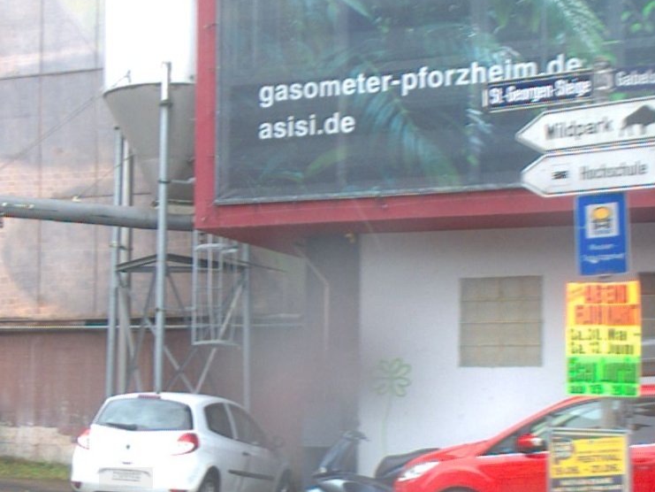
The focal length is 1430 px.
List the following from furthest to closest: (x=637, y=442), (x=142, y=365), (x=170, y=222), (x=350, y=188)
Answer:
(x=142, y=365)
(x=170, y=222)
(x=350, y=188)
(x=637, y=442)

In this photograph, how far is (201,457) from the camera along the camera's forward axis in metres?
16.3

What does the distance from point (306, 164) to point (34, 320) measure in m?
12.3

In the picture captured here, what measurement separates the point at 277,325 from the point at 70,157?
5.53 meters

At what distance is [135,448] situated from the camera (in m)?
16.3

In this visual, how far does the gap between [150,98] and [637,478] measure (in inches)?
480

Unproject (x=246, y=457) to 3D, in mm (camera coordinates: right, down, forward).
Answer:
(-1005, 2473, 17401)

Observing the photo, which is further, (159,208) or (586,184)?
(159,208)

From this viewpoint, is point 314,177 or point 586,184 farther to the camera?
point 314,177

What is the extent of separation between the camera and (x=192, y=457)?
637 inches

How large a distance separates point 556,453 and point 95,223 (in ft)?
44.7

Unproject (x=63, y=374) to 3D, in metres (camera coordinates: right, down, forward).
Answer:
(-5.03, 2.33, 26.94)

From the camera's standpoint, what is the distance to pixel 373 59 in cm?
1607

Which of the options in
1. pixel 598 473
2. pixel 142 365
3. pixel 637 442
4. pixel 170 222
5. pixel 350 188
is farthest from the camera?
pixel 142 365

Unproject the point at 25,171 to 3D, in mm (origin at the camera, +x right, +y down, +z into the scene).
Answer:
(-5922, -1391, 27877)

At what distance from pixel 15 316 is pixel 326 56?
1340 centimetres

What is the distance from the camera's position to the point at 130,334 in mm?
24962

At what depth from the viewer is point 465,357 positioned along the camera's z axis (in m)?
16.5

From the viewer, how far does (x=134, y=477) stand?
1619 cm

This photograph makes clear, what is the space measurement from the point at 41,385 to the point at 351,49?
43.1 ft

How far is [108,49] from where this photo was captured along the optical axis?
90.4 feet

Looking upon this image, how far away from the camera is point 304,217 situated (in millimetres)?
16197
